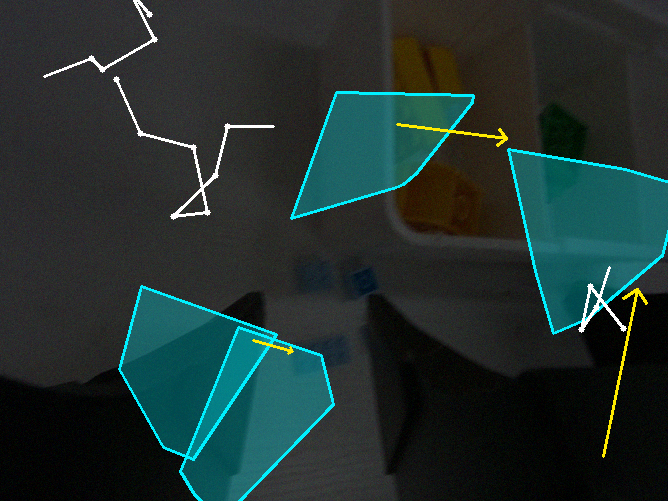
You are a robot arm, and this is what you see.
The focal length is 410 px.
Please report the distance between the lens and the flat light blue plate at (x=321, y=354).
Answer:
222 mm
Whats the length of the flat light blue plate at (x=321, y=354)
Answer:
32 mm
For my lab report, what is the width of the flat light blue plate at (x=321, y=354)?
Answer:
17 mm
